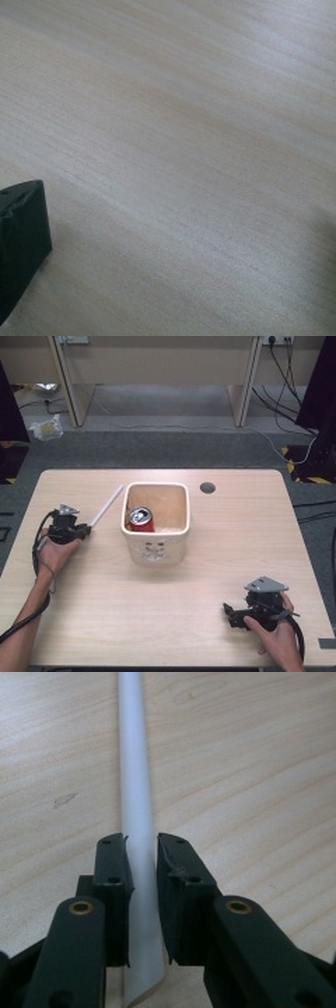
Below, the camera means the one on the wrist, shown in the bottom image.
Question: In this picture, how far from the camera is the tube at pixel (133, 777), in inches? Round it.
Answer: The depth is 5 inches.

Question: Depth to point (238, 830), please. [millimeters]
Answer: 132 millimeters.

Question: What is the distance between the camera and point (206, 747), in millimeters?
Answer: 152 millimeters.

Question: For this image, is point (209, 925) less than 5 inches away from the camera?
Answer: yes

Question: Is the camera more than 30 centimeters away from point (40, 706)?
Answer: no

